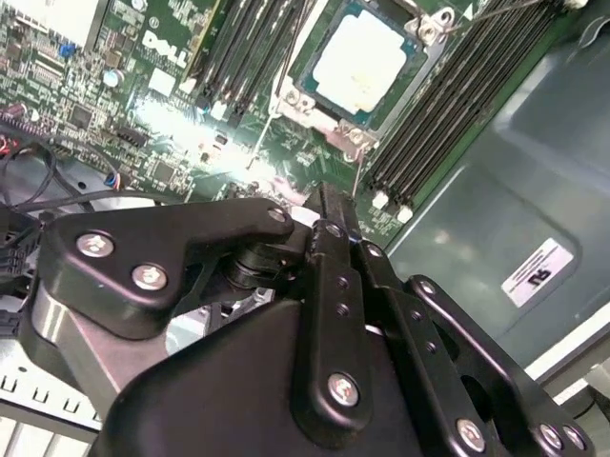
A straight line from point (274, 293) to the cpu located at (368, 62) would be 0.16 metres long.
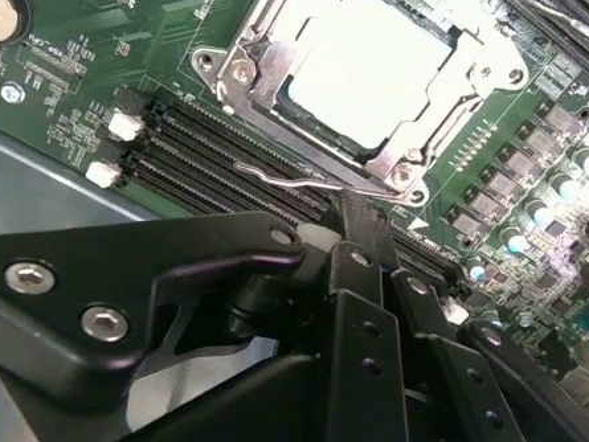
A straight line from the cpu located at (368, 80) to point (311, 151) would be 0.04 metres long.
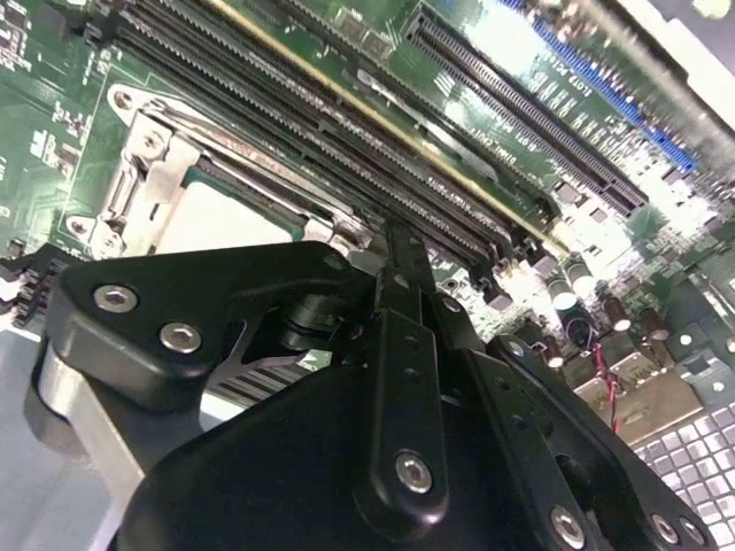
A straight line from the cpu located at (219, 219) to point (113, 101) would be 0.05 metres long.
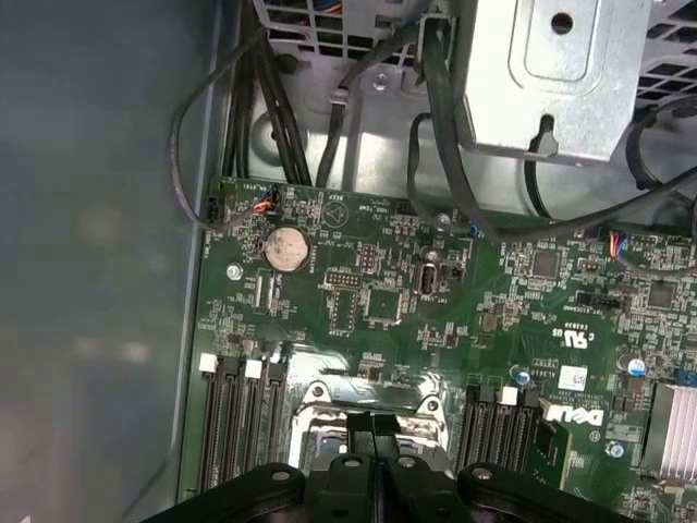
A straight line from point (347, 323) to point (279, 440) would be 0.07 metres long.
